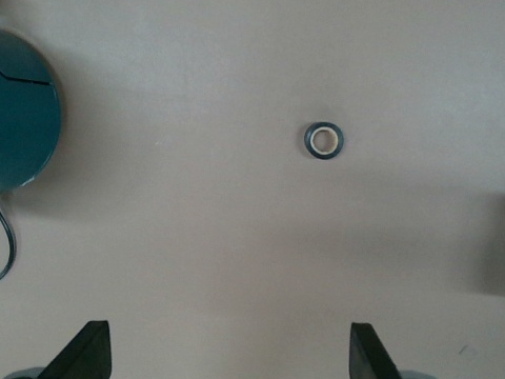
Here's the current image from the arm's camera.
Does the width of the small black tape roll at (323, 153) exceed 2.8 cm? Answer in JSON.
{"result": true}
